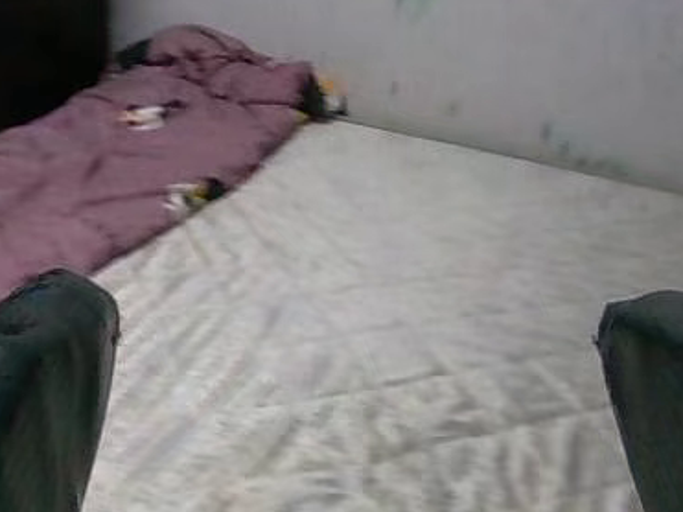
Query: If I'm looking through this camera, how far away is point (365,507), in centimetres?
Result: 65.3
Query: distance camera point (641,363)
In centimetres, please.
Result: 9.5
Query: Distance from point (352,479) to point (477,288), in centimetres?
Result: 40.4
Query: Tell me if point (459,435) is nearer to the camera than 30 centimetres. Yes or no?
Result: no
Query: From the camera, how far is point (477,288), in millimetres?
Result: 1009
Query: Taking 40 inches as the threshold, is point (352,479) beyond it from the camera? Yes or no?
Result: no
